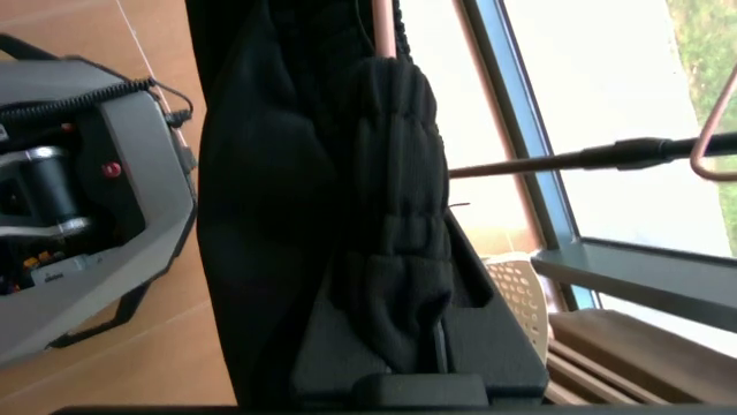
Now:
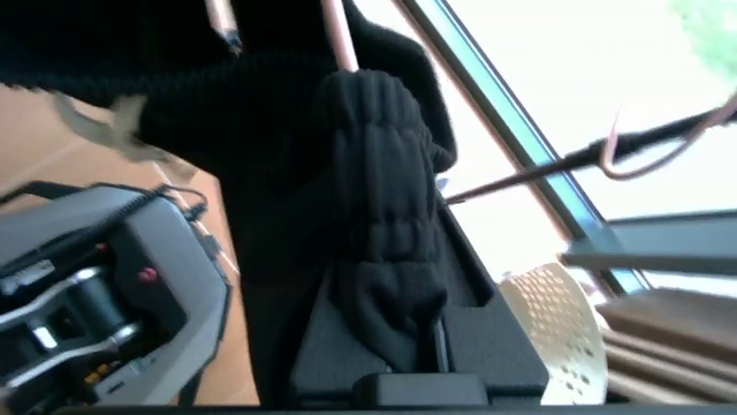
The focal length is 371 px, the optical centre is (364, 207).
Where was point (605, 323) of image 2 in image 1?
[551, 333]
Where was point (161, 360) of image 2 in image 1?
[109, 262]
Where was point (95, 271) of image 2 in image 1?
[54, 152]
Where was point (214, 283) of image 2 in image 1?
[183, 197]
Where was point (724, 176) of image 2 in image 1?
[707, 222]
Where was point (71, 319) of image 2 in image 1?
[18, 197]
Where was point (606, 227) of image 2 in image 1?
[579, 242]
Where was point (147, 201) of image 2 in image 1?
[129, 92]
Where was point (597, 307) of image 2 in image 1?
[549, 316]
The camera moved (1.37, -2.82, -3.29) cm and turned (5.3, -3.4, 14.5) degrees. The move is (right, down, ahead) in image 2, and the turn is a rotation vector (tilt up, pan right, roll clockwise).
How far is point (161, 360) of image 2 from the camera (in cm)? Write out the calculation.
Same point in image 1: (109, 262)
Lens distortion: small
Without the rotation = (109, 262) rotated by (-5.3, 3.4, -14.5) degrees = (160, 354)
Disparity in y = 354 − 360 = -6 px, too small to triangulate
Estimated depth ≈ 78.0 cm
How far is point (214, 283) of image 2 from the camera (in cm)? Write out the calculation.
Same point in image 1: (183, 197)
Lens distortion: small
Without the rotation = (183, 197) rotated by (-5.3, 3.4, -14.5) degrees = (216, 273)
Disparity in y = 273 − 283 = -10 px
Pixels from centre = 273 − 207 = 66 px
Depth = (focal length × move down − pixels from centre × move ahead) / disparity = (371 × (-2.82) − 66 × (-3.29)) / (-10) = (-1046.22 − (-217.14)) / (-10) = -829.08 / (-10) = 82.9 cm
